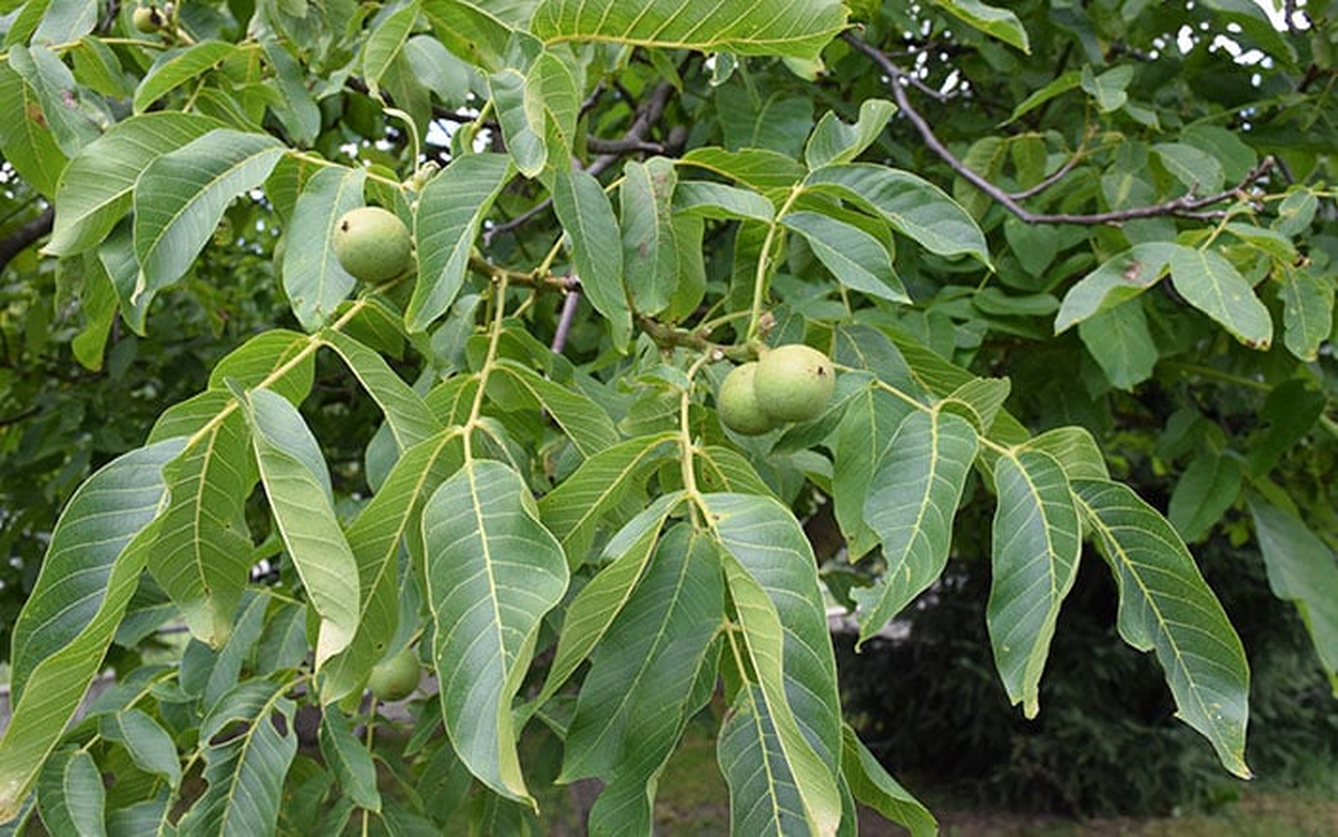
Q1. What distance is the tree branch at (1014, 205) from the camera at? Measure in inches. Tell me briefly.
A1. It's about 54.0 in away.

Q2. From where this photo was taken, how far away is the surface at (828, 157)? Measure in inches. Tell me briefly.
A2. 39.5 in.

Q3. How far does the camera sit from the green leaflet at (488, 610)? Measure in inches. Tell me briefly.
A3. 30.0 in or so.

